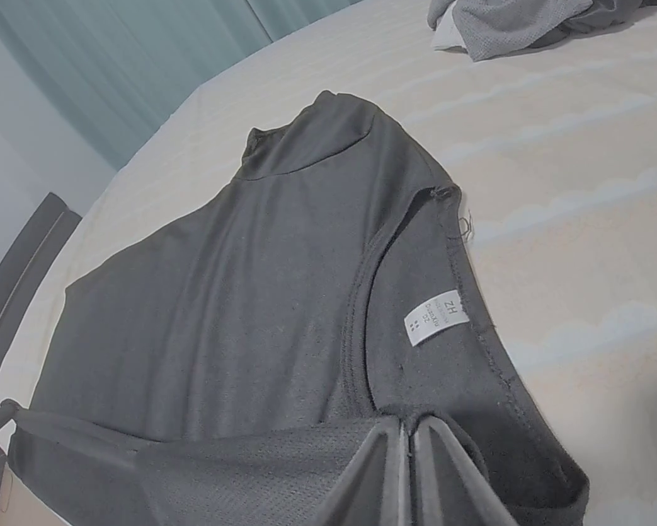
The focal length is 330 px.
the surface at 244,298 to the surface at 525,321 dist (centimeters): 18.8
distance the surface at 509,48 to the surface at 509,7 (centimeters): 4.3
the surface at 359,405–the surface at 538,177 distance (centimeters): 16.9
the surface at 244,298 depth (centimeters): 24.2
